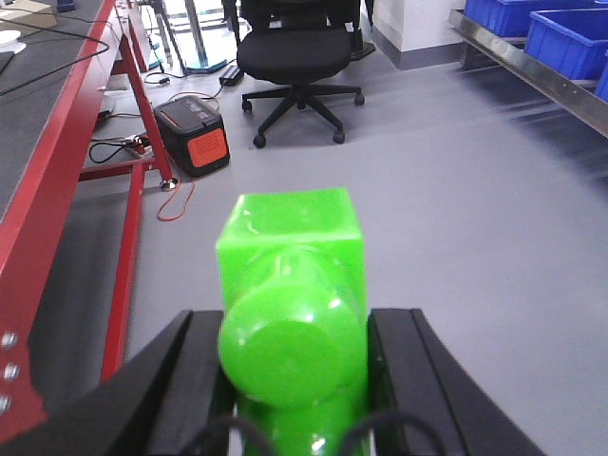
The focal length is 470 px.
* **the green block at (290, 256) z distance from camera:** 0.10 m
* **larger camera distance the point at (256, 104) or the point at (442, 174):** the point at (256, 104)
* **the point at (384, 220) camera range:** 1.76 m
* **more remote of the point at (68, 74) and the point at (83, 271):** the point at (83, 271)
* **dist the point at (256, 159) to the green block at (290, 256):** 2.07 m
* **distance from camera to the point at (128, 385):** 0.09 m
